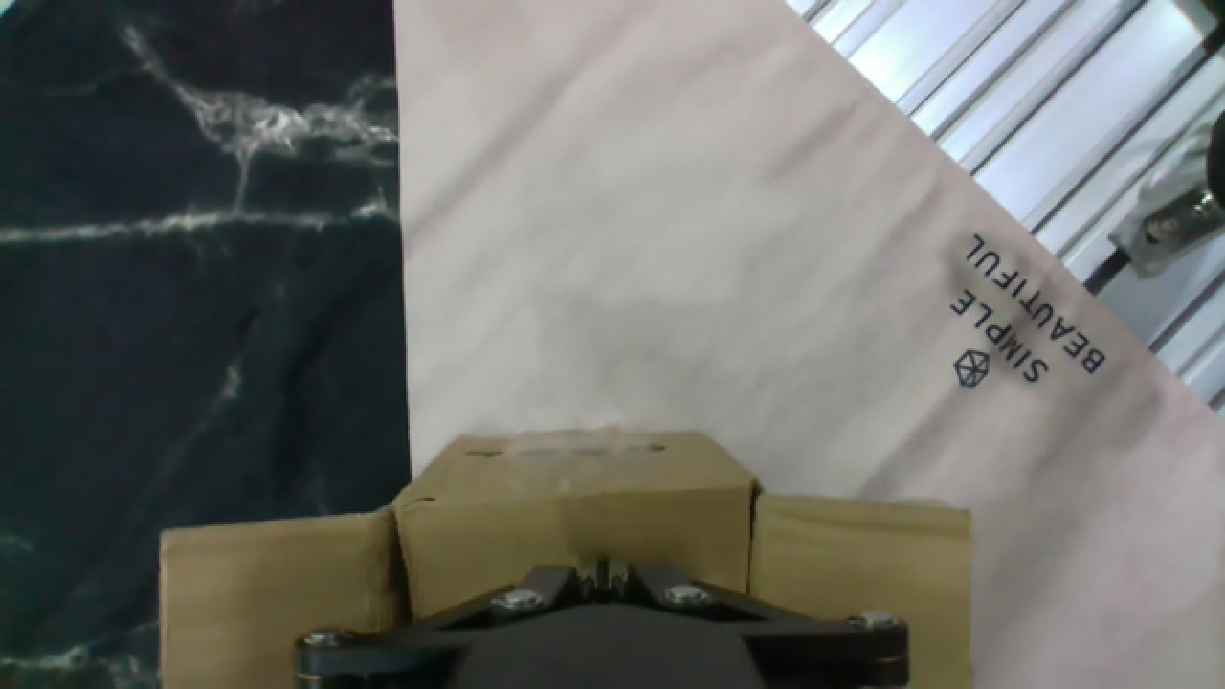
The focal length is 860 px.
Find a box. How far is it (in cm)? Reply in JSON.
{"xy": [538, 498], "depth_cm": 25.1}
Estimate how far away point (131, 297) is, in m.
0.38
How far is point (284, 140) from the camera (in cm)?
38.2
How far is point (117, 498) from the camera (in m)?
0.38
